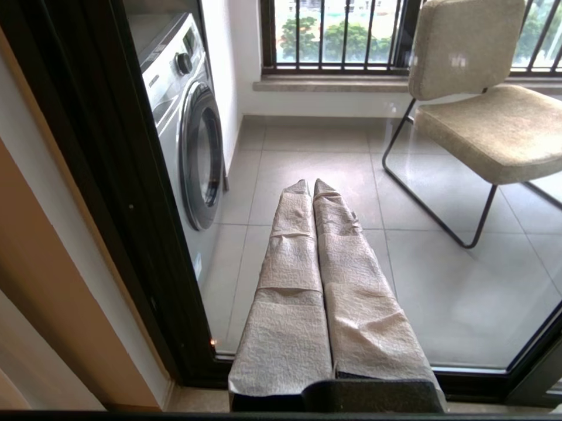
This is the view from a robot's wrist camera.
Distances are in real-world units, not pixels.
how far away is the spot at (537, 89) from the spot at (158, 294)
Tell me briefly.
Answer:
Around 2.050m, point to point.
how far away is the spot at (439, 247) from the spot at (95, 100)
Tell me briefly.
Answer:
Around 1.343m, point to point.
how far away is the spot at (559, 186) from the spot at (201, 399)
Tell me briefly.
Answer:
Around 1.755m, point to point.
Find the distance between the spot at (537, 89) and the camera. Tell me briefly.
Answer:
Roughly 1.920m.
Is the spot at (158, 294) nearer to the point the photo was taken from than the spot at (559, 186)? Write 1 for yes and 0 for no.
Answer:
1
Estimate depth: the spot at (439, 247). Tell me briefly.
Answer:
Its depth is about 1.511m.
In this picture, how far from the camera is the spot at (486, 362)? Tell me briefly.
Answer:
That's 1.153m.
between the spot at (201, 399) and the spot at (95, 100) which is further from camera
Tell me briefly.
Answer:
The spot at (201, 399) lies farther out.
